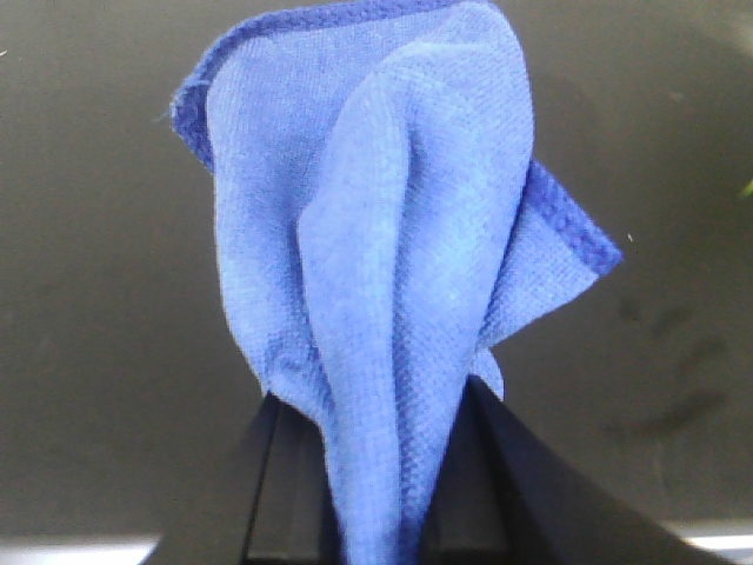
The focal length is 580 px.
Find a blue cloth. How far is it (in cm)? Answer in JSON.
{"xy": [395, 234], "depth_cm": 10.0}
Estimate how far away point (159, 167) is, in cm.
51.0
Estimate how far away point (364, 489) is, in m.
0.083
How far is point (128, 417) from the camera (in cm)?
38.6
